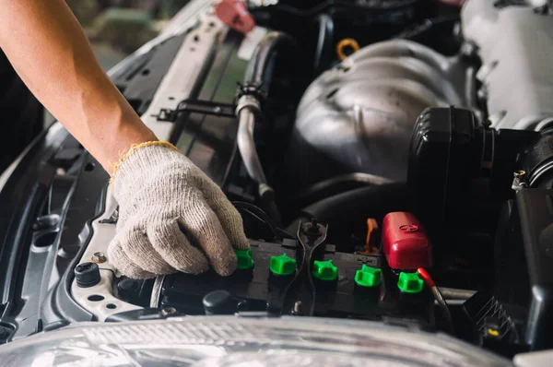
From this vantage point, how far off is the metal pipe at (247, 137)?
Looks like 108.1 cm.
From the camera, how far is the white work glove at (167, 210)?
Depth: 86.9 cm.
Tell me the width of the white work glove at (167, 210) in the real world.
It measures about 11.8 cm.
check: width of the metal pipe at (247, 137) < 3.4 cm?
Yes.
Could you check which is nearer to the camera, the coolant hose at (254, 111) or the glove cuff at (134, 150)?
Should be the glove cuff.
